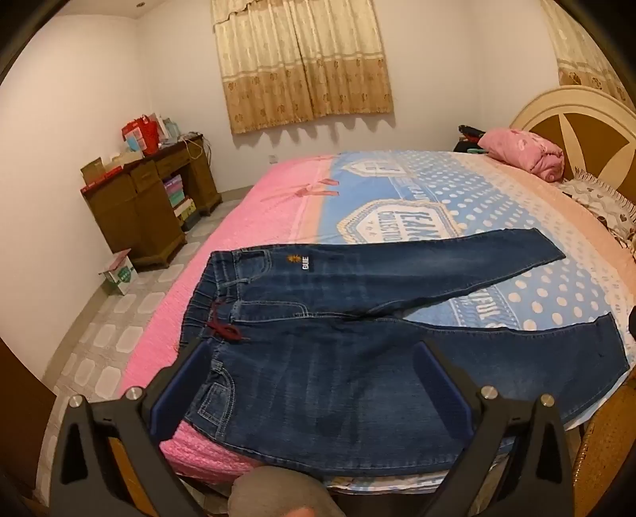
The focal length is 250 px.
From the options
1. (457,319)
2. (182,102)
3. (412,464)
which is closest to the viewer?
(412,464)

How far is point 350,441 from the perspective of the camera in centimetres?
24.5

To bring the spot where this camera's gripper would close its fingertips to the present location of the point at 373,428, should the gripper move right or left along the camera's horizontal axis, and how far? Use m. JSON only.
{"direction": "right", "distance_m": 0.079}

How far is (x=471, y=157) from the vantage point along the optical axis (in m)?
1.241

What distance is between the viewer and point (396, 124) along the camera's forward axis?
1.929m

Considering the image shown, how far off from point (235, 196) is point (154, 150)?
1024mm

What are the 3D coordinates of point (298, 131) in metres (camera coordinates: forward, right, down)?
(2.069, -0.115, -1.345)

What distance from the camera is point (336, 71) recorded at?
1613 mm

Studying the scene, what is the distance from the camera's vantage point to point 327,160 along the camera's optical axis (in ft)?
4.117

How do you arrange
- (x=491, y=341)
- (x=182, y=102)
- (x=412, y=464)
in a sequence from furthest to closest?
(x=182, y=102), (x=491, y=341), (x=412, y=464)

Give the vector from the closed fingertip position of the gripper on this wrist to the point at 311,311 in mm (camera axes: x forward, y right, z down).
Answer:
(275, 1, 31)

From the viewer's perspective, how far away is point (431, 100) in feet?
5.561

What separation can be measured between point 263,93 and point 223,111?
0.448m

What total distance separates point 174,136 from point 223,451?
8.557 feet

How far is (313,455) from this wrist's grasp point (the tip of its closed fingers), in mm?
218

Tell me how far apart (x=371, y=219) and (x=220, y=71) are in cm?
227.2

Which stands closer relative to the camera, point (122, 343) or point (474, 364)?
point (474, 364)

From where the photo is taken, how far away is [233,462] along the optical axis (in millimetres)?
263

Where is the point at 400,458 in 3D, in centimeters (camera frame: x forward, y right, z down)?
(22.2, 11.1, 23.0)

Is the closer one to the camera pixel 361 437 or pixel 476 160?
pixel 361 437

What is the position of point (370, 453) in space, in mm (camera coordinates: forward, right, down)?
(233, 73, 221)

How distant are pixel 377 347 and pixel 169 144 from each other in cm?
224.2

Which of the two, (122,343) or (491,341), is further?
(122,343)

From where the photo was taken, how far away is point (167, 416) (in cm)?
6.3

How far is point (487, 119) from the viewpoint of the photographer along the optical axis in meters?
1.647

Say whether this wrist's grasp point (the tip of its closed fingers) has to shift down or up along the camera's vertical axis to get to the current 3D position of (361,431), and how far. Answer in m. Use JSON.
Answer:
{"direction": "down", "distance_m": 0.163}

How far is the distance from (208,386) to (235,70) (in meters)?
2.481
